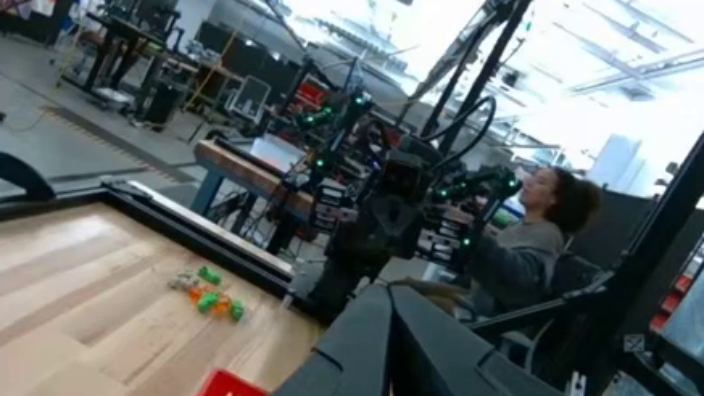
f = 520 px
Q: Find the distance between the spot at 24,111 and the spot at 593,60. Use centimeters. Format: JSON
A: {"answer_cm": 479.3}
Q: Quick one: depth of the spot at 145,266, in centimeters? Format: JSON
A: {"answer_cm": 63.0}
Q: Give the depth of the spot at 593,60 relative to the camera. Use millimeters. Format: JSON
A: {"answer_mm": 4706}
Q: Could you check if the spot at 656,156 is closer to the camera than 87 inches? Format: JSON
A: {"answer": false}
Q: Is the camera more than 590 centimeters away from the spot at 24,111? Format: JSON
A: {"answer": false}
